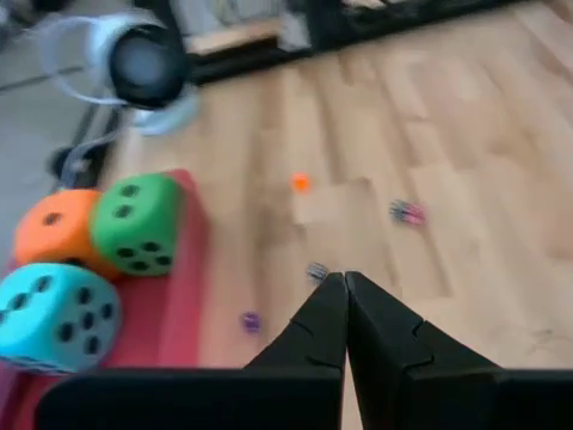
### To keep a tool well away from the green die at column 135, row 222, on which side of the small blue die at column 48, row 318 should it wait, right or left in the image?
left

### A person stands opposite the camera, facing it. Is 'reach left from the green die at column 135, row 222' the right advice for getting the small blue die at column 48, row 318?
no

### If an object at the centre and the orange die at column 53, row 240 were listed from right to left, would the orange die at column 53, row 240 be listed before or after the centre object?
after

